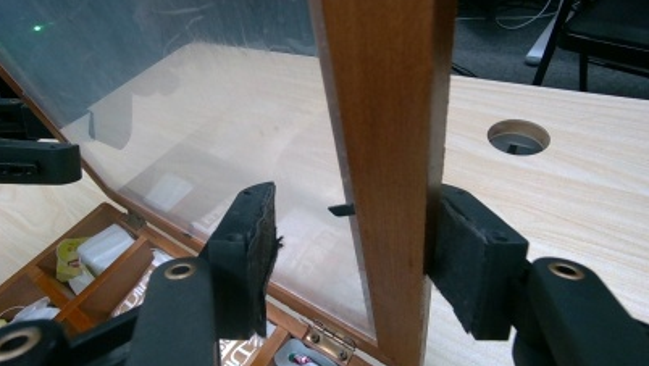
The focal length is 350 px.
depth of the point at (578,202): 259 mm
depth of the point at (546,292): 61 mm
depth of the point at (299,341): 175 mm
depth of the point at (530,158): 295 mm
depth of the point at (197,170): 137 mm
depth of the point at (527,134): 323 mm
the point at (546,292)–the point at (299,341) distance: 139 mm
